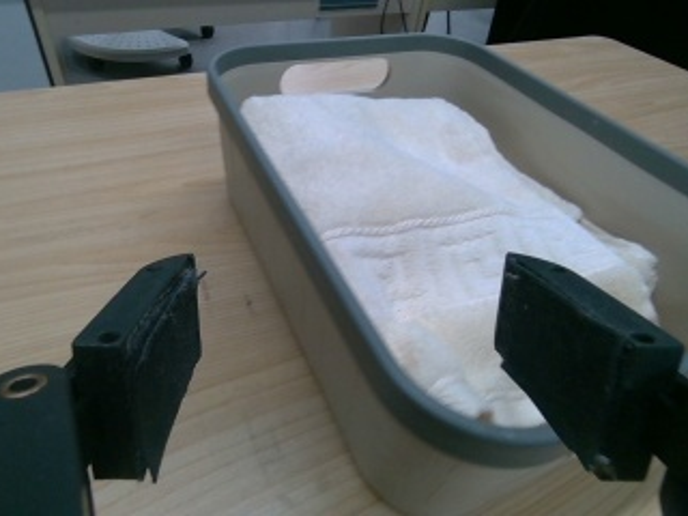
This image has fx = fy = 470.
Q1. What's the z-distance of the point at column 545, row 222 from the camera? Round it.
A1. It's about 23cm away.

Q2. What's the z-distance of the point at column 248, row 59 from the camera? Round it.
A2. It's about 28cm away.

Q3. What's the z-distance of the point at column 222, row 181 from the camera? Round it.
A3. It's about 33cm away.

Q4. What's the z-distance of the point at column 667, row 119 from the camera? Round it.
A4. It's about 50cm away.

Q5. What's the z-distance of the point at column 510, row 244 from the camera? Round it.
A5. It's about 22cm away.

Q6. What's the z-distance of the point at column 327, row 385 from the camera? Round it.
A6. It's about 20cm away.

